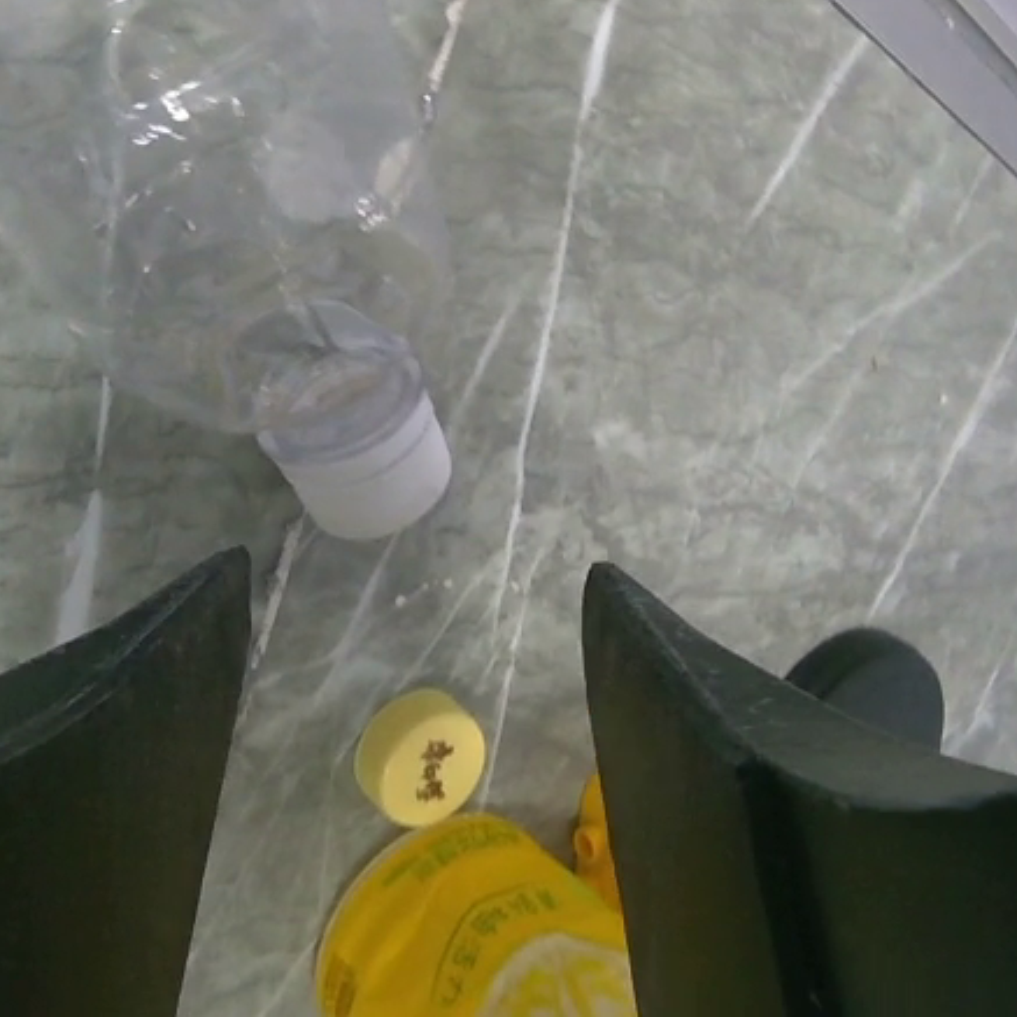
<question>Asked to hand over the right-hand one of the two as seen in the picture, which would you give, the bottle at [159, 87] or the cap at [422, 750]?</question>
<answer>the cap</answer>
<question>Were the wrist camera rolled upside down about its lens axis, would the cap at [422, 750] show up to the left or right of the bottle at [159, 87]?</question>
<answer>left</answer>
